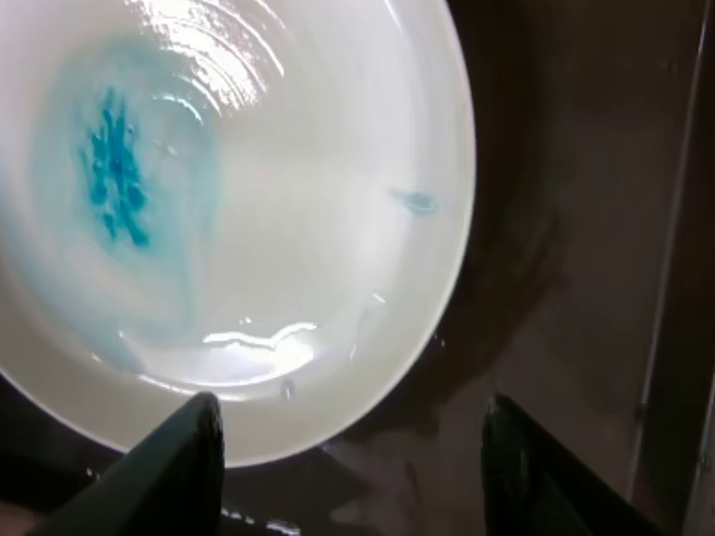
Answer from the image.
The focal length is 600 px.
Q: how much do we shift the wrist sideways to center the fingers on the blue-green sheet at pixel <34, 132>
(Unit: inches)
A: can't see any blue-green sheet
Q: Find the dirty plate and give the pixel.
A: <323, 186>
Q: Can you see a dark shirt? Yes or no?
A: no
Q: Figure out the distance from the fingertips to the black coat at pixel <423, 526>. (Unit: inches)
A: not in this picture
